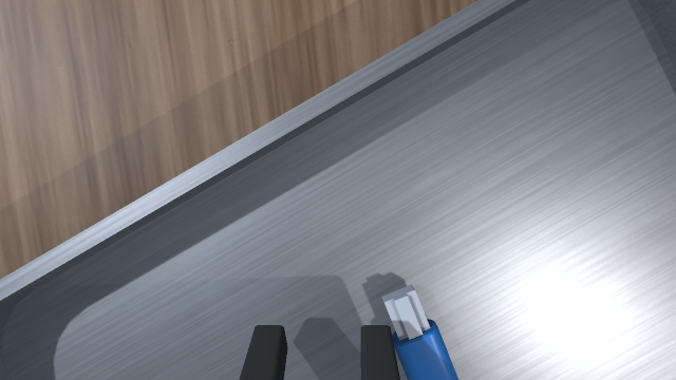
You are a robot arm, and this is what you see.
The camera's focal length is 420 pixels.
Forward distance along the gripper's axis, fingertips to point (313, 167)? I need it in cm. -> Point (313, 167): 4.5 centimeters.
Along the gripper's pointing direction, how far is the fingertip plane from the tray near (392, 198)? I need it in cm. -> Around 4.0 centimeters to go.
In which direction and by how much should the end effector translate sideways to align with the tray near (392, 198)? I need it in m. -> From here, 0.024 meters to the right.
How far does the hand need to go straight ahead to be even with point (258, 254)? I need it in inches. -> 1.1 inches from the fingertips.
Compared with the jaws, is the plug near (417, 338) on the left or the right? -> I'm going with right.
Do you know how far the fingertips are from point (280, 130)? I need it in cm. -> Close to 6.9 centimeters.
